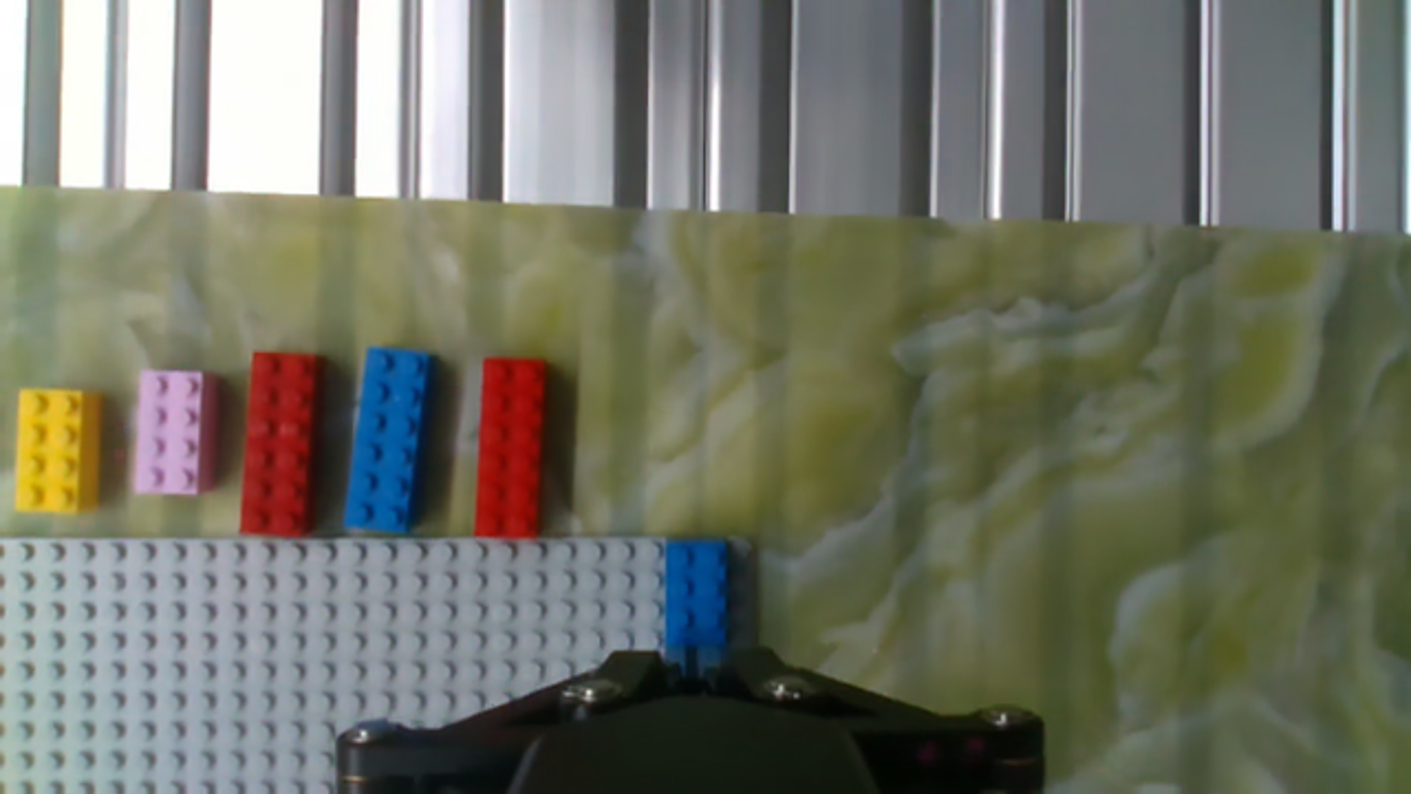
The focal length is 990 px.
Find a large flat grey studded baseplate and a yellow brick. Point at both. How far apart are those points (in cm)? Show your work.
Large flat grey studded baseplate: pixel (309, 649), depth: about 26.8 cm
Yellow brick: pixel (54, 451), depth: about 25.8 cm
Gap across the image: about 8.2 cm
Depth gap = 26.8 - 25.8 = 1.0 cm
Distance = sqrt(gap across the image^2 + depth gap^2) = sqrt(8.2^2 + 1.0^2) = 8.3 cm
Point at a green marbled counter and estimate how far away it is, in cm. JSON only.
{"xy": [1037, 442], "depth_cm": 27.7}
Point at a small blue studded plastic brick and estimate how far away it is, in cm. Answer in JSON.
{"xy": [695, 596], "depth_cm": 26.4}
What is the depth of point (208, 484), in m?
0.267
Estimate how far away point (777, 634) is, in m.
0.273
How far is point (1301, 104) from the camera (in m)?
0.282
